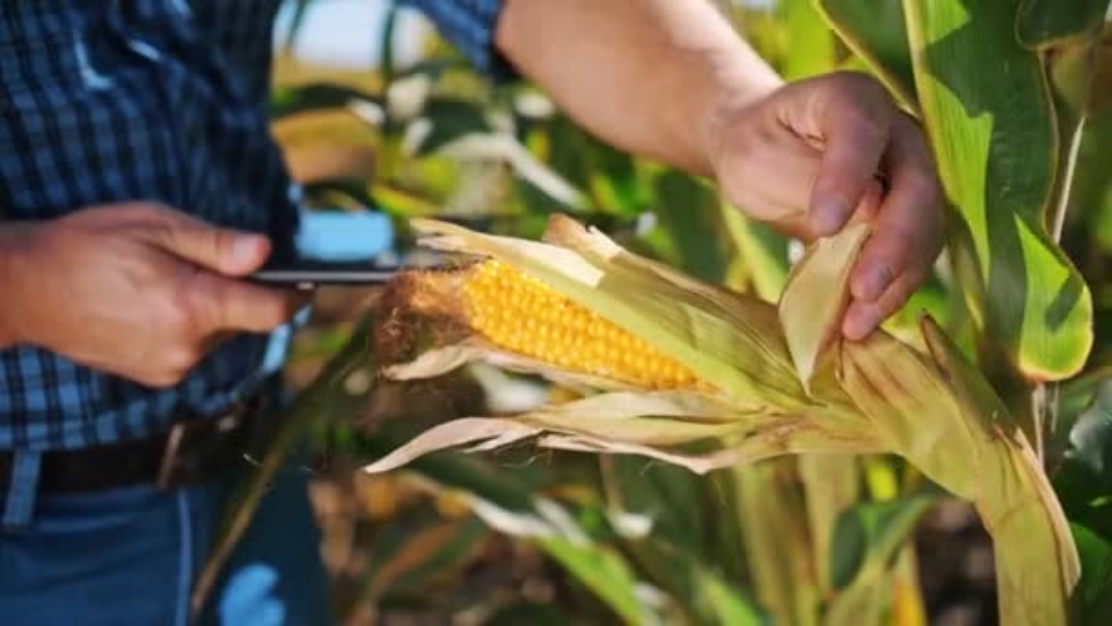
How far back from the lens is the dried husk leaf seen at column 648, row 306? Reply in plain English.
Its depth is about 1.32 meters.
How long is the dried husk leaf seen at column 648, row 306 physically? Reply in plain English.
I'd guess 0.20 meters.
